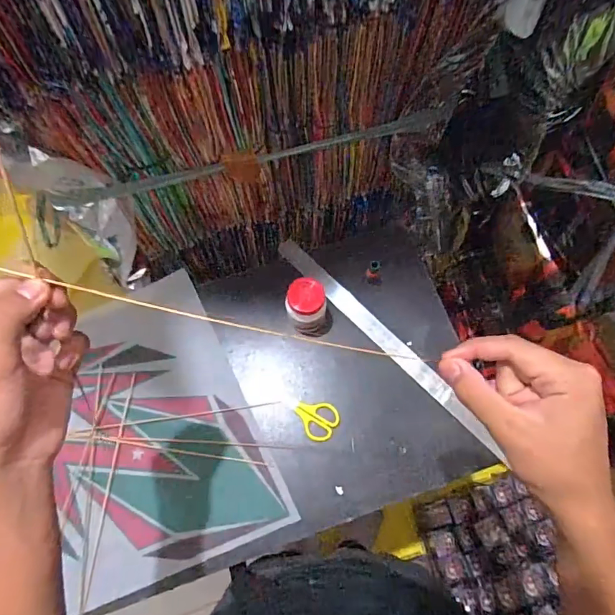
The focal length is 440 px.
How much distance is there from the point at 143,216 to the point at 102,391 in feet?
0.877

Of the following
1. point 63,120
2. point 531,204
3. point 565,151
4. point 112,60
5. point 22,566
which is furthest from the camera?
point 531,204

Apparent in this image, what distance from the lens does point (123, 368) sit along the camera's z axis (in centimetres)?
65.8

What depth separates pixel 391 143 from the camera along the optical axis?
2.284ft

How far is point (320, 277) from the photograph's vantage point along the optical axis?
690mm

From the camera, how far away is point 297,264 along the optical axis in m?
0.702

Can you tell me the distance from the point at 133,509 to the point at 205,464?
0.363 ft

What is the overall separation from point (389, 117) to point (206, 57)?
0.959ft

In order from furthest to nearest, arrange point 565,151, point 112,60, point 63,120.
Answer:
point 565,151 → point 63,120 → point 112,60

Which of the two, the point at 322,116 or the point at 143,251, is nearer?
the point at 322,116

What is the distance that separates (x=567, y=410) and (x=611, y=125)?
39.6cm

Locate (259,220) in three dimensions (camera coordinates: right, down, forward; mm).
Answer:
(-84, -154, 784)

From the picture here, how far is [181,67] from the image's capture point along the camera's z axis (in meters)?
0.462

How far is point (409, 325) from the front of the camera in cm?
70.1

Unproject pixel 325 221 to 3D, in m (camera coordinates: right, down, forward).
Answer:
(0.034, -0.162, 0.836)

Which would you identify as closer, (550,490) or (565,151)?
(550,490)

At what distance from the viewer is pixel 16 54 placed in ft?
1.298

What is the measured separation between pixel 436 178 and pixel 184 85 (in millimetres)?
499

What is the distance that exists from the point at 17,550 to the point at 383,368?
47.4 centimetres

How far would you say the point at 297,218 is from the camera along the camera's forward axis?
0.807 m

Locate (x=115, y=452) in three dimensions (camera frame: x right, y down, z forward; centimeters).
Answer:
(-26.8, 20.3, 62.0)

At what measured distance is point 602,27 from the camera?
561 millimetres

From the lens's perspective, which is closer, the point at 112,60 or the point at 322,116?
the point at 112,60
